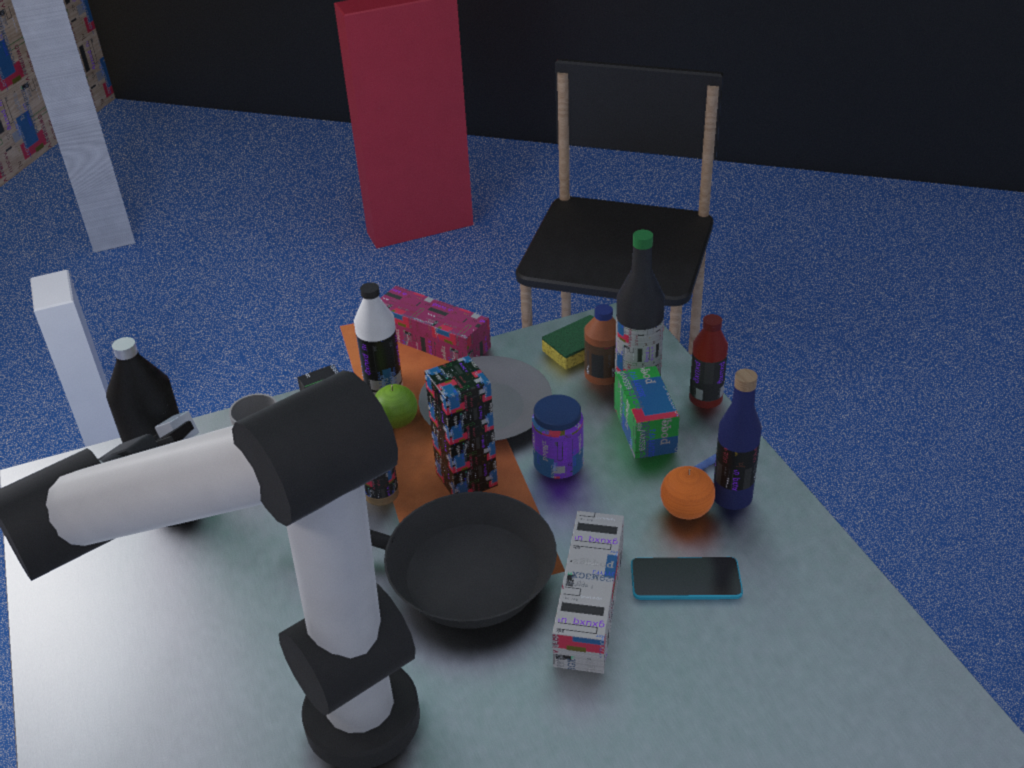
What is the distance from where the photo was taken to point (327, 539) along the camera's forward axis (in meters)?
1.11

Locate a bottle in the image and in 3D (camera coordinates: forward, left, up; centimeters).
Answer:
[708, 364], at (177.8, -31.3, 3.1)

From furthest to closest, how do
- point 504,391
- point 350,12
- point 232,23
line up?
point 232,23 > point 350,12 > point 504,391

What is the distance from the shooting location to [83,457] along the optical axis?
1277 millimetres

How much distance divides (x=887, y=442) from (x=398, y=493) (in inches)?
65.70

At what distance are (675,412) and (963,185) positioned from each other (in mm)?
2674

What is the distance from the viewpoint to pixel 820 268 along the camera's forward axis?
355.4 centimetres

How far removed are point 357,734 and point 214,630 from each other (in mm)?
294

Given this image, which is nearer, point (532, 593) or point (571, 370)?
point (532, 593)

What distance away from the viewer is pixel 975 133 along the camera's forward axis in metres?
3.79

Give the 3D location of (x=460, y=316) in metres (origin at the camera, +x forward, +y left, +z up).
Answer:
(1.952, 0.090, 0.118)

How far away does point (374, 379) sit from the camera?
1.86 m

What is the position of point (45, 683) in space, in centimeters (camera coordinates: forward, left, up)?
(146.4, 61.1, -39.2)

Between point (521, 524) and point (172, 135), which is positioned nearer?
point (521, 524)

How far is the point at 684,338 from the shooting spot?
329.9 cm

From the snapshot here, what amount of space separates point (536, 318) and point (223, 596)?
1967mm

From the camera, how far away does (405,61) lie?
133.99 inches

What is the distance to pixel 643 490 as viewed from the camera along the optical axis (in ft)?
5.56
